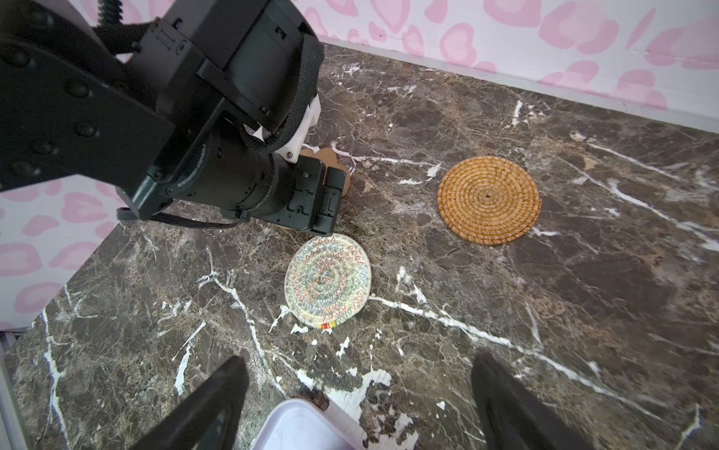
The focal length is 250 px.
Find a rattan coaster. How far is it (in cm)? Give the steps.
Position in the image: (488, 195)
Edge pixels: (475, 242), (502, 158)
Size in pixels = sqrt((502 - 475)**2 + (242 - 158)**2) = 88 px
Physical size ~ 10.5 cm
Distance = focal length * physical size / size in pixels = 250 * 10.5 / 88 = 29.8 cm
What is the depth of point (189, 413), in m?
0.067
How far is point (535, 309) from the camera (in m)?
0.240
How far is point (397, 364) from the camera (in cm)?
25.2
